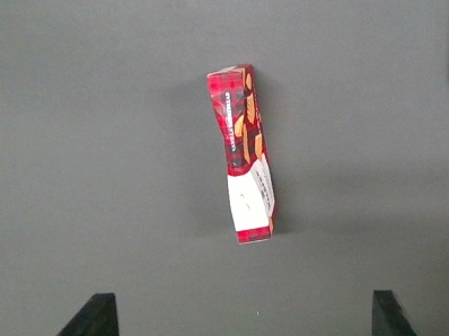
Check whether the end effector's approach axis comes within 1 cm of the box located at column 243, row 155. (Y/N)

N

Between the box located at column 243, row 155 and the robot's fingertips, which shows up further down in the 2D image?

The robot's fingertips

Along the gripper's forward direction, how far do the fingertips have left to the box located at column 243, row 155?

Approx. 367 mm

